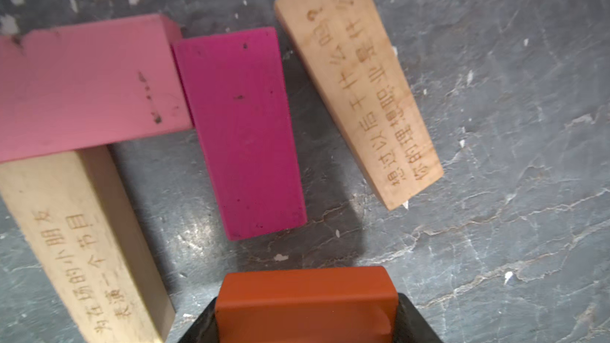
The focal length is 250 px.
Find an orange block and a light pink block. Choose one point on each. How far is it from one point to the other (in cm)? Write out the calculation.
Orange block: at (293, 318), depth ≈ 8.1 cm
Light pink block: at (82, 86), depth ≈ 6.6 cm
Difference across the image ≈ 8.7 cm
Depth difference = 8.1 - 6.6 = 1.5 cm
Distance = √(difference across the image² + depth difference²) = √(8.7² + 1.5²) = 8.8 cm
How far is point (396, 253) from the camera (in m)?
0.118
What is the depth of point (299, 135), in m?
0.093
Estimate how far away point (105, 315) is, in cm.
8.8
